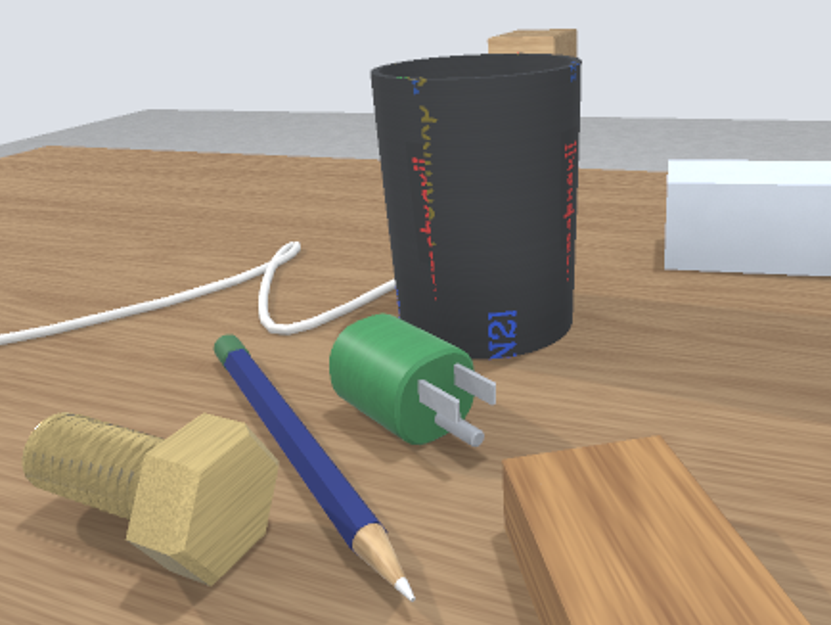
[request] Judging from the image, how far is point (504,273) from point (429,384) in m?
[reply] Roughly 0.060 m.
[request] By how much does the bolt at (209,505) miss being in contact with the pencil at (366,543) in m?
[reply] Roughly 0.010 m.
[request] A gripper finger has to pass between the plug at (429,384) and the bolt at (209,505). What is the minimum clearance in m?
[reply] Roughly 0.034 m.
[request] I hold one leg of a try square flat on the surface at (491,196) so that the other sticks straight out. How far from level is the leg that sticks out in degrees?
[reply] Roughly 2 deg.
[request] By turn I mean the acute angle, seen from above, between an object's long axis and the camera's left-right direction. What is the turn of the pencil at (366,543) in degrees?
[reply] Roughly 62 deg.
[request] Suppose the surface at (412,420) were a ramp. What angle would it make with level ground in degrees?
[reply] Roughly 90 deg.
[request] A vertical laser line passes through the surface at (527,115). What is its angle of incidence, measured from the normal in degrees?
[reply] Roughly 88 deg.
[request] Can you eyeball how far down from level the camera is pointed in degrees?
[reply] Roughly 24 deg.
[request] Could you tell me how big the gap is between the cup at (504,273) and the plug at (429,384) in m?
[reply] Roughly 0.019 m.
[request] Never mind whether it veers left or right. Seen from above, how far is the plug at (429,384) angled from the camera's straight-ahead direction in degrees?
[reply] Roughly 36 deg.
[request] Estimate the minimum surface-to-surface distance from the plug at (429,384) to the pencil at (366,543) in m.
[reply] Roughly 0.013 m.
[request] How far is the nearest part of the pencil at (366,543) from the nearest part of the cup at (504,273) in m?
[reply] Roughly 0.054 m.
